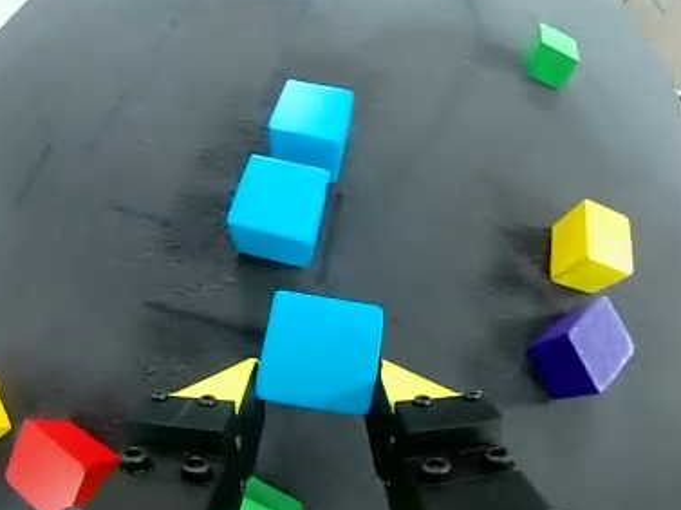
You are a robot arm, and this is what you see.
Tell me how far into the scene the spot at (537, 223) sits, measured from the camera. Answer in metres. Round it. About 0.18 m
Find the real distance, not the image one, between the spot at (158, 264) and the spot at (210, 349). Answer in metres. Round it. About 0.04 m
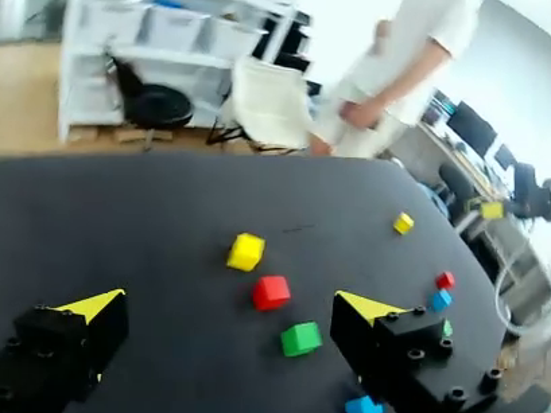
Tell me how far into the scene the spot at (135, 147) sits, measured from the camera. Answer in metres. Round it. About 1.45 m
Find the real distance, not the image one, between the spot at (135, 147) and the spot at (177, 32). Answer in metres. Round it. About 0.69 m
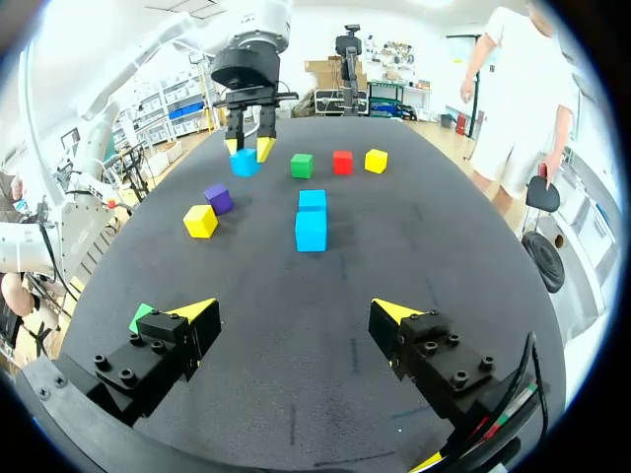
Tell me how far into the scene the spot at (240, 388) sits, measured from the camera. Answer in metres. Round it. About 0.12 m
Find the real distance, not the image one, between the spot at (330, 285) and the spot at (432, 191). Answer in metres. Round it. About 0.24 m
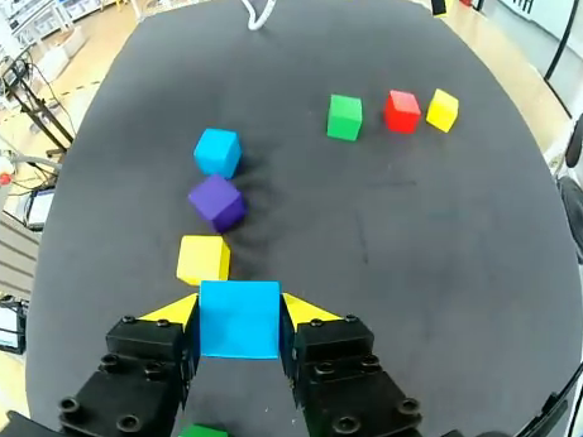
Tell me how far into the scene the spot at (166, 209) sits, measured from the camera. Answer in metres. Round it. About 0.22 m
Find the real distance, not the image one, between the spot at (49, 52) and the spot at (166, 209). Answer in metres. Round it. About 3.09 m
